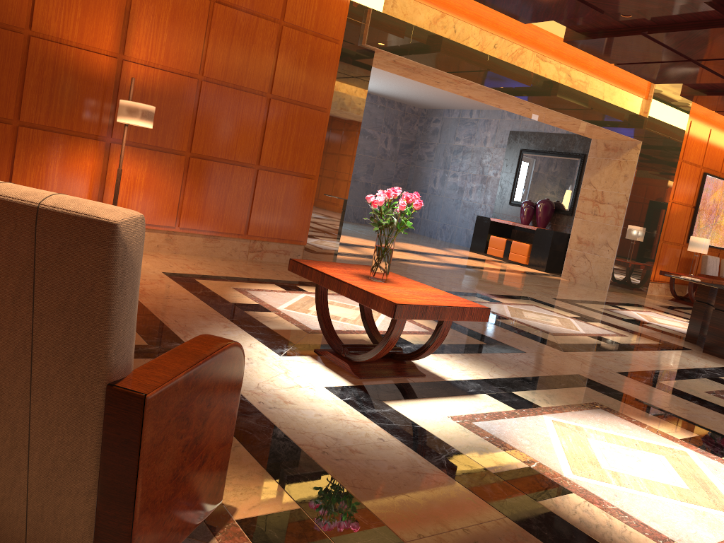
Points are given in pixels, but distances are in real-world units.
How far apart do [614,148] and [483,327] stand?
7.17 metres

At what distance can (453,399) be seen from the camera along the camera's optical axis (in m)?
3.58

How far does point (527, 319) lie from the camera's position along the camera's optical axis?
265 inches

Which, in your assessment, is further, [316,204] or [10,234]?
[316,204]

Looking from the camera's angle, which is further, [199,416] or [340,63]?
[340,63]

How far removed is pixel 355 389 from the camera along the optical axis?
3.43 metres

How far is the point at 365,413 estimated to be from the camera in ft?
10.2

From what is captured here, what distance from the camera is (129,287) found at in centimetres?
140

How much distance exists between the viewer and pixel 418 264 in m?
10.1

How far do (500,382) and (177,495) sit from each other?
112 inches

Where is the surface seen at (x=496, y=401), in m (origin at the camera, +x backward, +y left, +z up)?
(-3.70, -0.80, -0.91)

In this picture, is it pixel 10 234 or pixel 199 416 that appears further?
pixel 199 416

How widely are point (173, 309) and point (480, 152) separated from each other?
12.4m

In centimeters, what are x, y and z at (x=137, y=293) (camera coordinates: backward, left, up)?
(-144, 52, -11)

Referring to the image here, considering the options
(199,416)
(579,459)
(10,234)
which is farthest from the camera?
(579,459)

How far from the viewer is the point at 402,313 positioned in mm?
3288

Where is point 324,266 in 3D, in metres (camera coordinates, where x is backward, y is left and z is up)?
(-4.11, 0.25, -0.13)

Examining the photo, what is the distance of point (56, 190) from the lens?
591 cm

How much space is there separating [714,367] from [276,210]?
15.8 feet

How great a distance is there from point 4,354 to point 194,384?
0.44 m

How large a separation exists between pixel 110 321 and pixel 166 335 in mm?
2498

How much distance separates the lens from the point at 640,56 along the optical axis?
7757 mm

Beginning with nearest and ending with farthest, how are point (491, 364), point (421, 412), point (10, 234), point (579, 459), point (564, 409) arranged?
point (10, 234)
point (579, 459)
point (421, 412)
point (564, 409)
point (491, 364)
